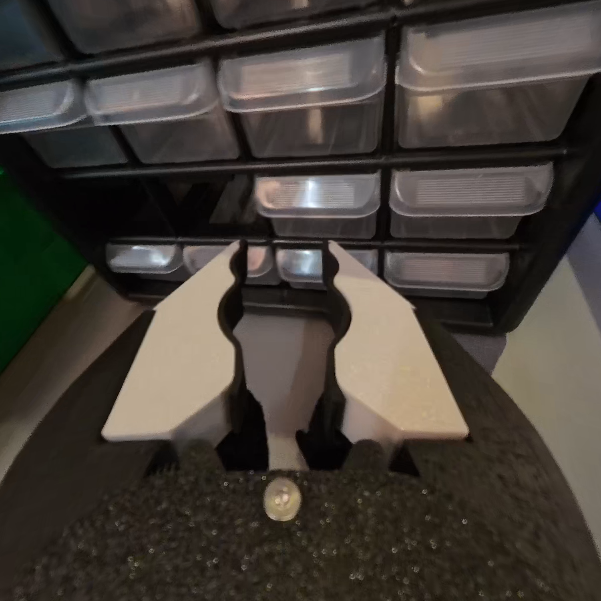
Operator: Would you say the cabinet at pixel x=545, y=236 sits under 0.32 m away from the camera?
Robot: yes
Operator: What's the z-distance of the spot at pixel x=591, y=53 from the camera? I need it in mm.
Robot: 81 mm
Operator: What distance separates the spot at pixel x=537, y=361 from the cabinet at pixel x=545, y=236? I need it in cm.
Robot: 8.7 cm
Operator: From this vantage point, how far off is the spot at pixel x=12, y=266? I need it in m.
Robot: 0.223 m
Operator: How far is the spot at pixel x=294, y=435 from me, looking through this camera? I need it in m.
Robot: 0.180 m
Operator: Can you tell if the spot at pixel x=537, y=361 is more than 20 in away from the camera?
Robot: no
